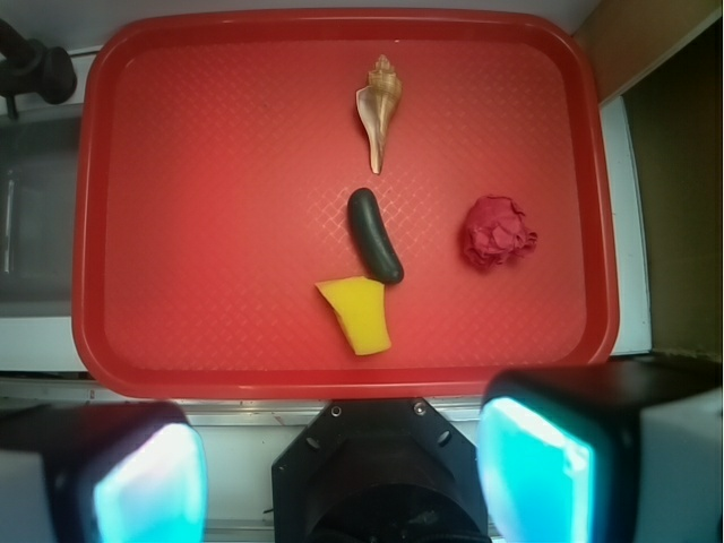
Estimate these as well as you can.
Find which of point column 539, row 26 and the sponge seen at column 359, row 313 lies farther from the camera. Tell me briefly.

Point column 539, row 26, it's more distant.

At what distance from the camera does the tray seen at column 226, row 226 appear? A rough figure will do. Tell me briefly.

Roughly 28 cm from the viewpoint.

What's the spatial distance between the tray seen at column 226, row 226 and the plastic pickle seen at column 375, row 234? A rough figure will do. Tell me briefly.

About 11 cm, straight-line.

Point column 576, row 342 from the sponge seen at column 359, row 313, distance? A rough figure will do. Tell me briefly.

Roughly 18 cm in a straight line.

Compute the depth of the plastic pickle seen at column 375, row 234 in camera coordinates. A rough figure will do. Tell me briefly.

Roughly 26 cm from the viewpoint.

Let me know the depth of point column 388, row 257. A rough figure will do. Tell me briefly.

Roughly 26 cm.

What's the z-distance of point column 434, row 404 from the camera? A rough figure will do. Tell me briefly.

It's 28 cm away.

